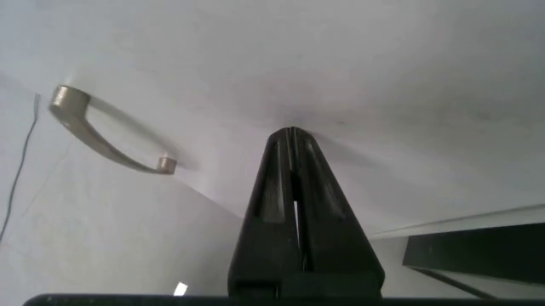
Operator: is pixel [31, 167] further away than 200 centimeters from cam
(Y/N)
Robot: N
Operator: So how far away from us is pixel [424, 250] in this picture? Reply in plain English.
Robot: Approximately 69.5 centimeters.
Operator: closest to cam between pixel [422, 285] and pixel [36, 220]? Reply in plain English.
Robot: Pixel [422, 285].
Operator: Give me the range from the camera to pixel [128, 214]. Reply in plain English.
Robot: Depth: 94.0 centimeters.
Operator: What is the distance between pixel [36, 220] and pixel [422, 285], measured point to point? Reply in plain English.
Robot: Looks like 127.8 centimeters.
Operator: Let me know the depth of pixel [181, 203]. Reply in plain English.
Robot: 92.8 centimeters from the camera.
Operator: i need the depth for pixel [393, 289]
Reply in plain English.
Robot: Somewhere near 81.0 centimeters.
